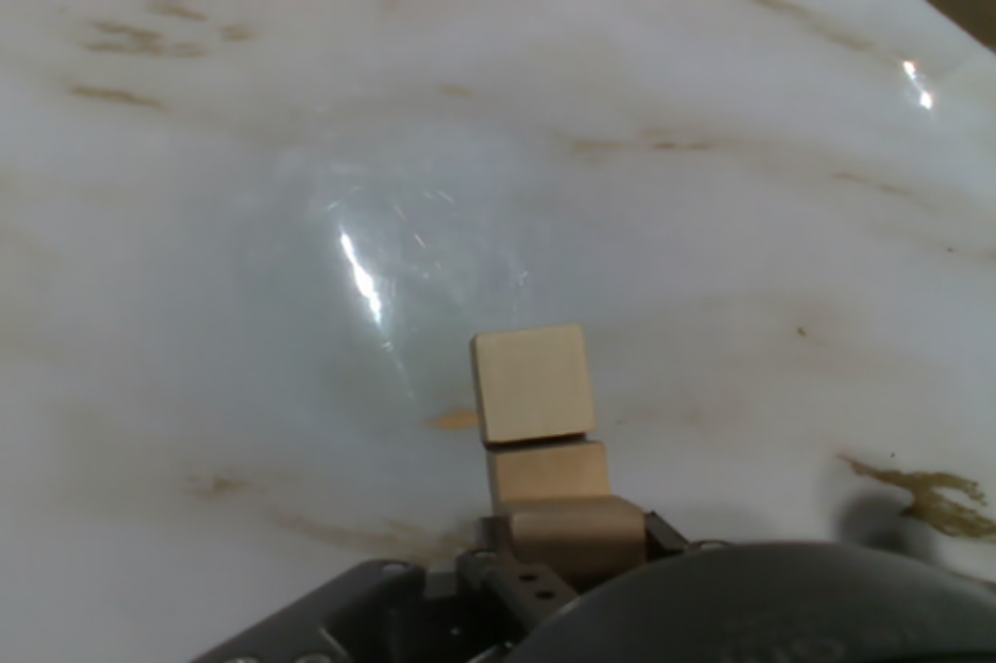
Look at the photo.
(1) To grasp the small tan block at pixel 530,362, what opening width is needed?
Solution: approx. 3.1 cm
